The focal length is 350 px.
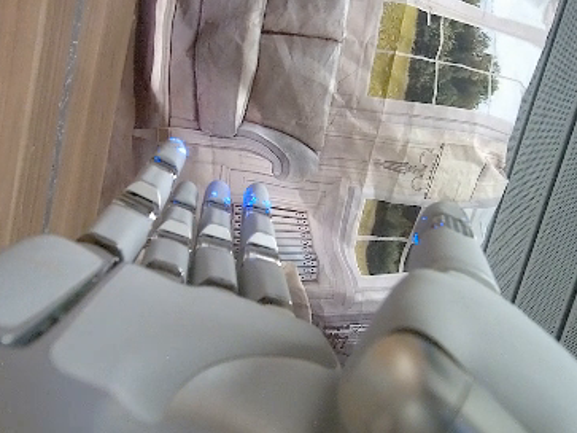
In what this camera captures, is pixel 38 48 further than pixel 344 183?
No

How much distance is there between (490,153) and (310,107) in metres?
0.386

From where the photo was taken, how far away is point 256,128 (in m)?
0.689

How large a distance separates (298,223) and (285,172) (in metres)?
0.098

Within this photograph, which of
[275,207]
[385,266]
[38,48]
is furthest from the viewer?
[385,266]

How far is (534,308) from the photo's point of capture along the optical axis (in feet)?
4.758

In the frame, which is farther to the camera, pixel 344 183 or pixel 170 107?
pixel 344 183

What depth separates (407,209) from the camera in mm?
771

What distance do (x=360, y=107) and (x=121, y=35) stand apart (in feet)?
1.409

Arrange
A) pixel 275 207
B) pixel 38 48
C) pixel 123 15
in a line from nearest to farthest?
pixel 38 48 < pixel 123 15 < pixel 275 207

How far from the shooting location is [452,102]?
70.0cm

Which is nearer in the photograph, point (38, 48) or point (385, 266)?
point (38, 48)

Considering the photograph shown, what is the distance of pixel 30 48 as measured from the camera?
254 mm

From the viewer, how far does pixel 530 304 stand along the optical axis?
1.466 metres

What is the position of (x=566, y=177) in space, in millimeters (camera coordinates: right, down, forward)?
(1034, -139, 1441)

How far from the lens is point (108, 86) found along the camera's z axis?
50.7cm

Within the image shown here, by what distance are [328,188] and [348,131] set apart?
11.5 centimetres

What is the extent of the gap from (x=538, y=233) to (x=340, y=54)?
125.1 cm

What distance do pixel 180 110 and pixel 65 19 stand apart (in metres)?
0.294

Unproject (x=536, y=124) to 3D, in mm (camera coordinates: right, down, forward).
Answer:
(966, -336, 1491)

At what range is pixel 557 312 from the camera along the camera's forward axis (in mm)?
1383

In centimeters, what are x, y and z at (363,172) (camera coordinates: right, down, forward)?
(14.8, -8.3, 73.4)

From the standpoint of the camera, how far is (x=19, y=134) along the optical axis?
26.7 cm
